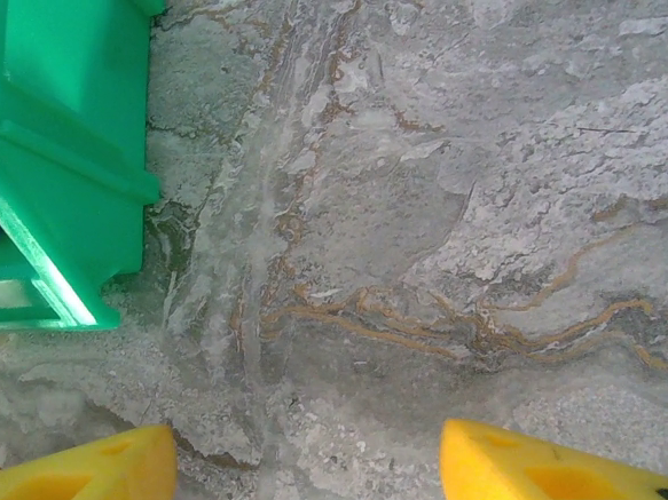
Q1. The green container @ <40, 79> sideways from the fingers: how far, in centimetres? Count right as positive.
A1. -8.2

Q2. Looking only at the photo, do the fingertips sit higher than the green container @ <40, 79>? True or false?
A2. False.

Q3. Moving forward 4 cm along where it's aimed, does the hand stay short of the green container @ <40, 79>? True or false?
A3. True.

